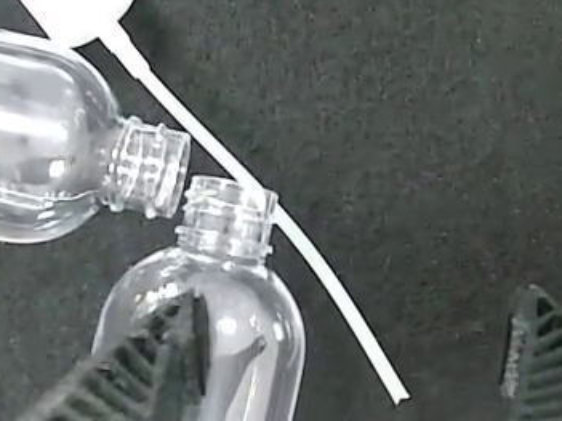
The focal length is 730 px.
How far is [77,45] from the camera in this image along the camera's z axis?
0.568 ft

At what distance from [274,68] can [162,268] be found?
0.07 m

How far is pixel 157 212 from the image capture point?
0.15 meters

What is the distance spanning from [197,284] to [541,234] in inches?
3.55

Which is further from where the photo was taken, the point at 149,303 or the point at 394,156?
the point at 394,156

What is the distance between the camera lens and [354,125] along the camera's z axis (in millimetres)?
181

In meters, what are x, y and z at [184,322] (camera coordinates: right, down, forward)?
(-0.016, 0.019, 0.122)

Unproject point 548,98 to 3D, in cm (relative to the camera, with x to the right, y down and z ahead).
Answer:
(6.7, -2.8, 18.3)

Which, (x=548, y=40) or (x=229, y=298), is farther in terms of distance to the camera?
(x=548, y=40)

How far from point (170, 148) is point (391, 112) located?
0.200ft

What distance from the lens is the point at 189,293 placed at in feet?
0.44

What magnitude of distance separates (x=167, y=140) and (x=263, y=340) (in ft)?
0.15

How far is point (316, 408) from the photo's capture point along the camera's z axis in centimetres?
17.1

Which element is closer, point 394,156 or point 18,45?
point 18,45

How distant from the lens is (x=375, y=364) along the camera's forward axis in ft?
0.52

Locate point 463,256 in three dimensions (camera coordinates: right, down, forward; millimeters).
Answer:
(45, 11, 177)

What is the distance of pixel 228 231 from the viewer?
0.467 feet

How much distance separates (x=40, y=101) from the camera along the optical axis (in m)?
0.14

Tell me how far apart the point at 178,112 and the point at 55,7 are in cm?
3.7

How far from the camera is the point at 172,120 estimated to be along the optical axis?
177mm

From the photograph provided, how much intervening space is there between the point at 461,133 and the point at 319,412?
3.02 inches
